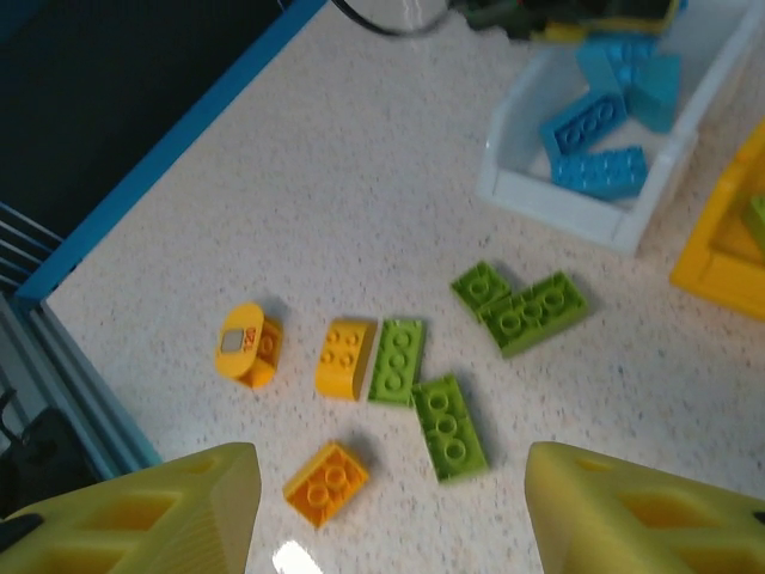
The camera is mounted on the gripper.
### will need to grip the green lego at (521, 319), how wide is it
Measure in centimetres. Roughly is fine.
3cm.

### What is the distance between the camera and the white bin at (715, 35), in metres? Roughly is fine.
0.32m.

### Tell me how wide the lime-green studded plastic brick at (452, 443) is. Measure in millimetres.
30mm.

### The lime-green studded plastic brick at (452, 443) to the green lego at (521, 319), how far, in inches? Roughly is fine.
4in.

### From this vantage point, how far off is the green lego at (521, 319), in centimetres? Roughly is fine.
31cm.

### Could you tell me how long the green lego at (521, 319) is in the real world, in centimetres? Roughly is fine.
6cm.

